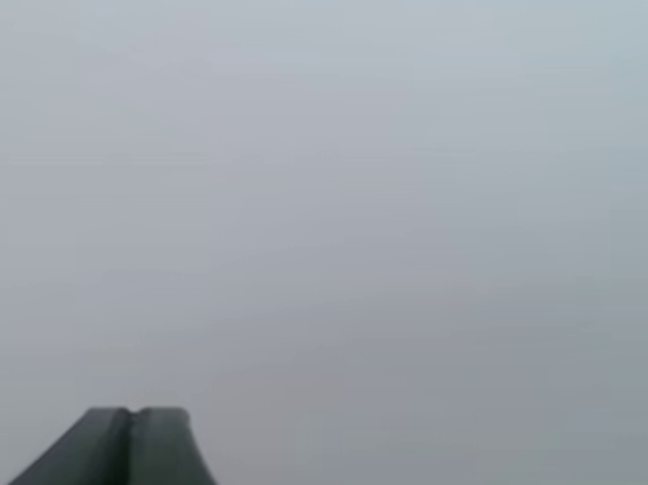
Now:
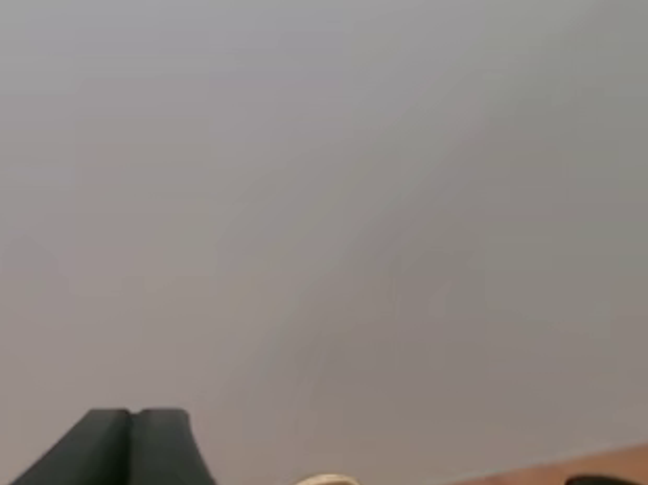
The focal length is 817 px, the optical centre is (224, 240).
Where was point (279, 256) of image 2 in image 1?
out of view
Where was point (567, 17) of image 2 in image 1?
out of view
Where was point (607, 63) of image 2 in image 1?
out of view
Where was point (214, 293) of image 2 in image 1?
out of view
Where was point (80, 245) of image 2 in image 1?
out of view
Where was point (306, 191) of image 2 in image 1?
out of view
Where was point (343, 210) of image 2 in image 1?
out of view
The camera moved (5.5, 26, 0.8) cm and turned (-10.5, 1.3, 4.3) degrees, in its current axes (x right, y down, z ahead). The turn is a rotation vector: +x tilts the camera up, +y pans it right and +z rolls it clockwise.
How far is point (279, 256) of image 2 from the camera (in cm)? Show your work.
In image 1: out of view, so can't triangulate
Depth ≈ 51.4 cm
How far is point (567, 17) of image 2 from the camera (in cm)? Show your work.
In image 1: out of view, so can't triangulate
Depth ≈ 48.6 cm
